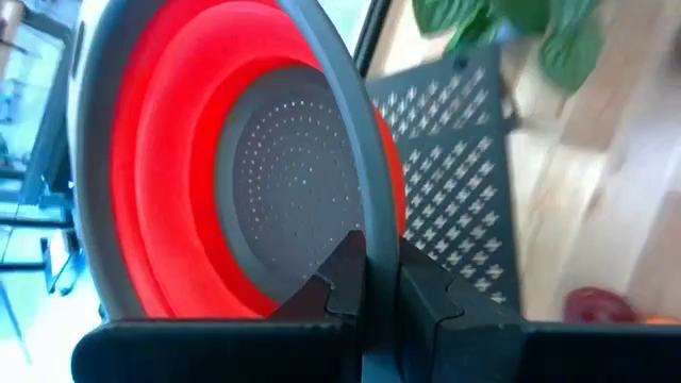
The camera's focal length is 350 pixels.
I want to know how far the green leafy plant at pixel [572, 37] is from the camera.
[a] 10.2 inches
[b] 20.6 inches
a
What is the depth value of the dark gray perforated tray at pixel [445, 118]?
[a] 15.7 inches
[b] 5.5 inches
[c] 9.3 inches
c
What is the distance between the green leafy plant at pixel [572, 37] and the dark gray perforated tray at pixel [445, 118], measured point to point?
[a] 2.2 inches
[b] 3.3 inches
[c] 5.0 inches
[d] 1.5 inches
c
